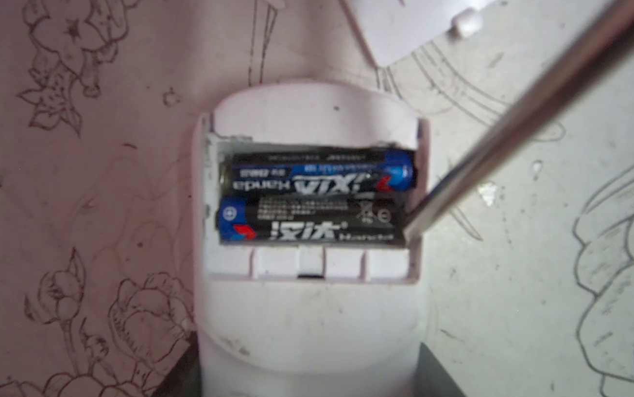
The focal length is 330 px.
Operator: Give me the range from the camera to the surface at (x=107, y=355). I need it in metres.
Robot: roughly 0.099 metres
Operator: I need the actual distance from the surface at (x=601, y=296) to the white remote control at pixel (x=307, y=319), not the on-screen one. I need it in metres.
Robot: roughly 0.086 metres
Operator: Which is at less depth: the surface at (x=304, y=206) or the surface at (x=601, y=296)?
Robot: the surface at (x=304, y=206)
